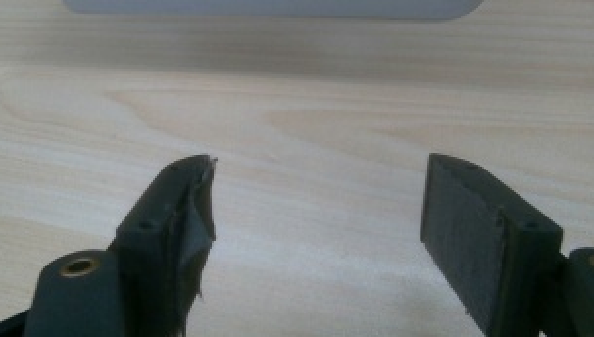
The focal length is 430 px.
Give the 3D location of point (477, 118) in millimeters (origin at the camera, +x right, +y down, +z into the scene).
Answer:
(68, -19, 164)

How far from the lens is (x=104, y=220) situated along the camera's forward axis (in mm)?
169

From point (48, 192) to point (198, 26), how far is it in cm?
10.8

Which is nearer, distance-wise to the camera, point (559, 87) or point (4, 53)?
point (559, 87)

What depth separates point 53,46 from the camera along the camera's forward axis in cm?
22.9

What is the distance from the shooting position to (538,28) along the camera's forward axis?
180mm

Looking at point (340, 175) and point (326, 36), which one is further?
point (326, 36)

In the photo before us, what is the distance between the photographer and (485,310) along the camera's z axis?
79 millimetres

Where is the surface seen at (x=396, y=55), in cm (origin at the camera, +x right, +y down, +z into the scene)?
(4.3, -4.9, 18.5)

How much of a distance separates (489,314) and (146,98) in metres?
0.17

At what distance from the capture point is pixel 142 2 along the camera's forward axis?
22.3 centimetres

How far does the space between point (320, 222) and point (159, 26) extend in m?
0.14

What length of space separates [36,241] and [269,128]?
0.11m

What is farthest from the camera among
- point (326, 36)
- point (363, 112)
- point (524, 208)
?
point (326, 36)

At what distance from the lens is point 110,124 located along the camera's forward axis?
19.4cm

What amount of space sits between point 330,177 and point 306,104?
0.119 ft

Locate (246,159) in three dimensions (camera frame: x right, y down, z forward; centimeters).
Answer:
(-2.1, -0.4, 17.2)

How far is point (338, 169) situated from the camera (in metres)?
0.16

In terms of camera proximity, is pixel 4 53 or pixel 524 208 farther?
pixel 4 53

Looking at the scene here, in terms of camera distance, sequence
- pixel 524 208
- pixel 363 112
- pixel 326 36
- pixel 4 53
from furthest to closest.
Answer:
pixel 4 53
pixel 326 36
pixel 363 112
pixel 524 208

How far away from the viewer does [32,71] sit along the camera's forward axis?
0.727 ft

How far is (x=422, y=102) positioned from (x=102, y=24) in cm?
17.7

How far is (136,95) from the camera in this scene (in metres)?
0.20
